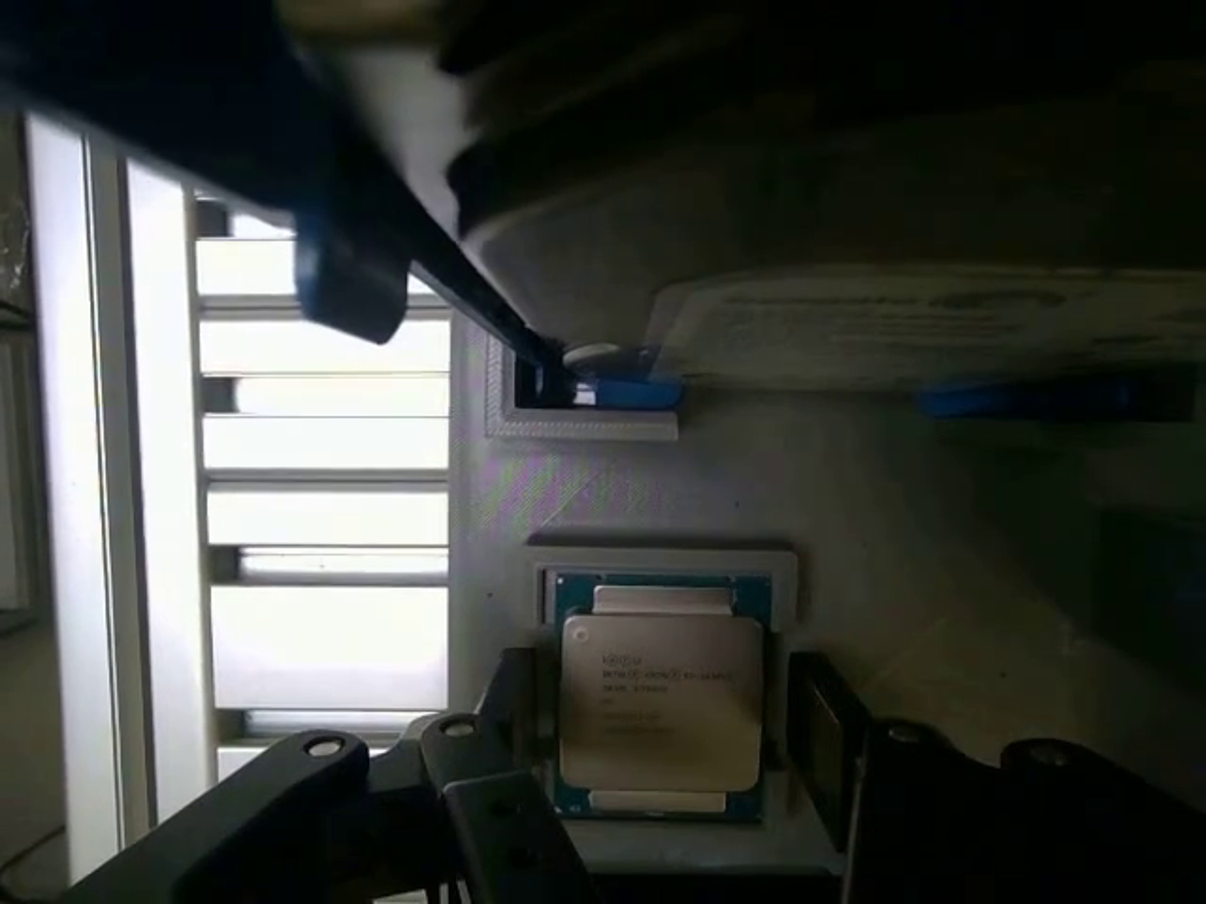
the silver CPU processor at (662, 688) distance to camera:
6 in
